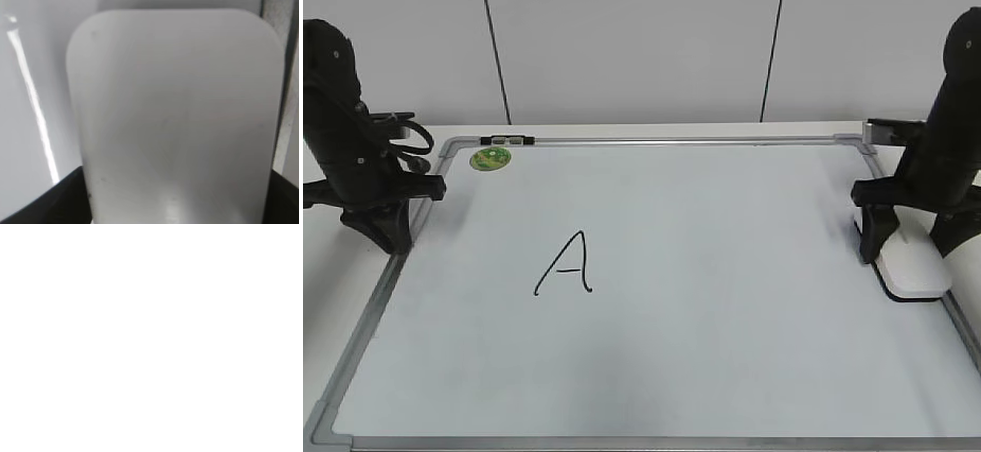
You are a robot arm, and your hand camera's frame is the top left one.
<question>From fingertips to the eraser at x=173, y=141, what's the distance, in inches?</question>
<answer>1.4 inches.</answer>
